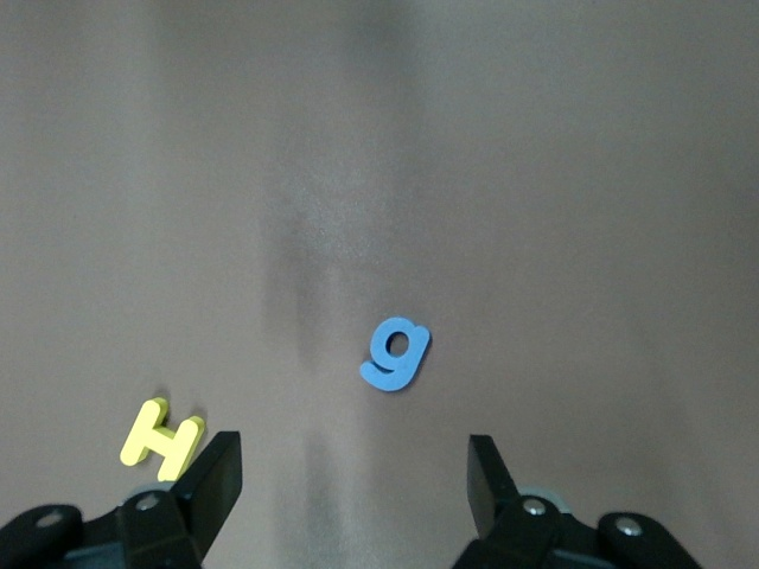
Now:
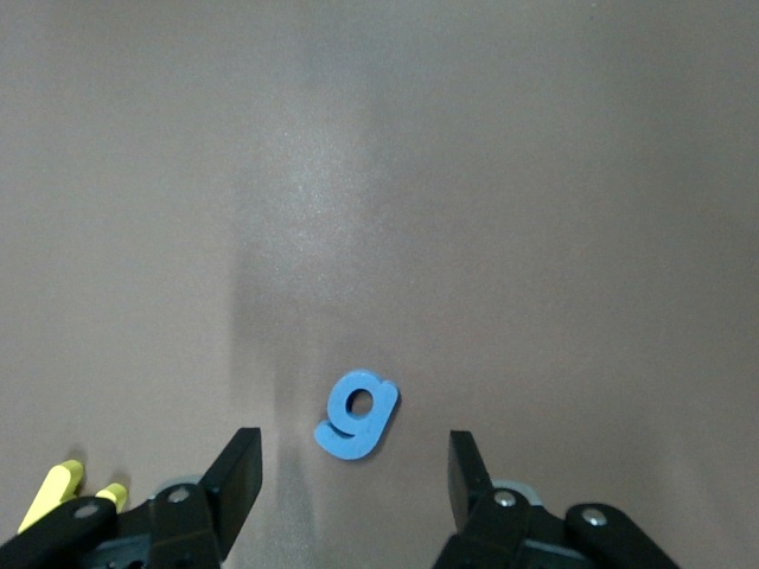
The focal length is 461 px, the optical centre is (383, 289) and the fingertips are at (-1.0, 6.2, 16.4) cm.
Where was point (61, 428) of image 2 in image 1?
[146, 372]
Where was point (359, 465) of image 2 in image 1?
[398, 396]
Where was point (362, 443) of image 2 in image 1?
[400, 377]
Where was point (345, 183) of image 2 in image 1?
[379, 158]
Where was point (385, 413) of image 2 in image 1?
[419, 352]
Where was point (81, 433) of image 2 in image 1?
[164, 375]
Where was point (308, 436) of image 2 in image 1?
[354, 373]
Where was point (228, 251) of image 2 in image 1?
[281, 220]
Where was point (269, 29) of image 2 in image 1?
[309, 25]
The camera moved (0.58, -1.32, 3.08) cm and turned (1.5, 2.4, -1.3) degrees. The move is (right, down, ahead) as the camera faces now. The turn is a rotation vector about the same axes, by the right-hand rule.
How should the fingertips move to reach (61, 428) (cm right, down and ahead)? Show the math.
Match in image 1: (146, 372)
Lens distortion: small
With the camera's turn undone = (146, 372) rotated by (-1.5, -2.4, 1.3) degrees = (118, 381)
Parallax in x = 118 − 61 = 57 px
Pixels from centre = 118 − 383 = -265 px
Depth = (focal length × move right − pixels from centre × move ahead) / parallax = (461 × 0.58 − (-265) × 3.08) / 57 = (267.38 − (-816.2)) / 57 = 1083.58 / 57 = 19.0 cm
Right of the camera ≈ -13.5 cm
Down from the camera ≈ 5.8 cm
Offset = (right, down, depth) − fingertips = (-13.5, 5.8, 19.0) − (-1.0, 6.2, 16.4) = (-12.5, -0.4, 2.6) cm
Between the fingers? no
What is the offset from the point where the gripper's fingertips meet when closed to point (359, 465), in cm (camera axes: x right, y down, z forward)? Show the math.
Match in image 1: (398, 396)
Lens distortion: small
With the camera's turn undone = (398, 396) rotated by (-1.5, -2.4, 1.3) degrees = (376, 409)
Parallax in y = 409 − 465 = -56 px
Pixels from centre = 409 − 289 = 120 px
Depth = (focal length × move down − pixels from centre × move ahead) / parallax = (461 × (-1.32) − 120 × 3.08) / (-56) = (-608.52 − 369.6) / (-56) = -978.12 / (-56) = 17.5 cm
Right of the camera = (x − centre x) × depth / focal length = (359 − 383) × 17.5 / 461 = -0.9 cm
Down from the camera = (y − centre y) × depth / focal length = (465 − 289) × 17.5 / 461 = 6.7 cm
Offset = (right, down, depth) − fingertips = (-0.9, 6.7, 17.5) − (-1.0, 6.2, 16.4) = (0.1, 0.5, 1.1) cm
Between the fingers? maybe
